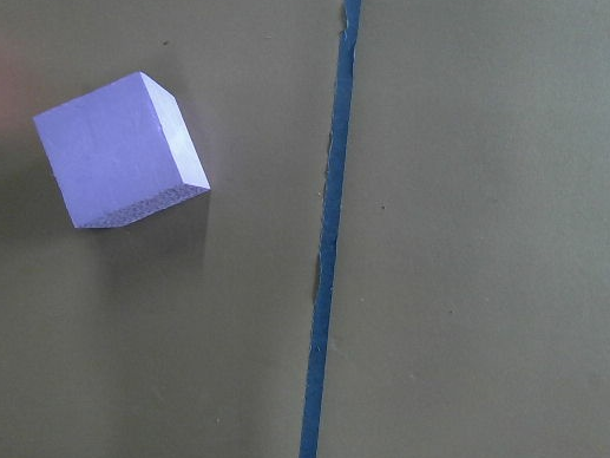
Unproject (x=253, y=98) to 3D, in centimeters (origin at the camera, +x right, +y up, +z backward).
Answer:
(-3.1, 7.8, -32.4)

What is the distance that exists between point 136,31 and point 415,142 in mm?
181

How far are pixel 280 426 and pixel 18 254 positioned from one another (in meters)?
0.191

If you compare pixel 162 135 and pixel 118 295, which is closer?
pixel 162 135

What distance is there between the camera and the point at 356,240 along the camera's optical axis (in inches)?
12.74

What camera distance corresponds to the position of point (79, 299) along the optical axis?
33.1cm

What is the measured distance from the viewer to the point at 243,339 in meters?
0.328

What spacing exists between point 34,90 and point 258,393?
0.754 feet

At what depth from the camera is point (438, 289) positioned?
0.323m

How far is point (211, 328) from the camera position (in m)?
0.328

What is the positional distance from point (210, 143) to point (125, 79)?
0.072 meters

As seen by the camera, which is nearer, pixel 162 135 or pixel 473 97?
pixel 162 135

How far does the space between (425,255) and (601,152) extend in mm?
116

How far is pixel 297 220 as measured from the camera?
1.065 feet

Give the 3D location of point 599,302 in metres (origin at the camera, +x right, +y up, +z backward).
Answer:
(0.170, -0.042, -0.320)

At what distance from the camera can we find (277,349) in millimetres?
327

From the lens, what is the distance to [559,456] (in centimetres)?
32.3

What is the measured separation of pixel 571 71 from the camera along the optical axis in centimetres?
31.7

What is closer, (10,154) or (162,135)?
(162,135)

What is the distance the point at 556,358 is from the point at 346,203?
0.495ft

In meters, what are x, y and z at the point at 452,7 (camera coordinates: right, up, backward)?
(0.086, 0.129, -0.318)
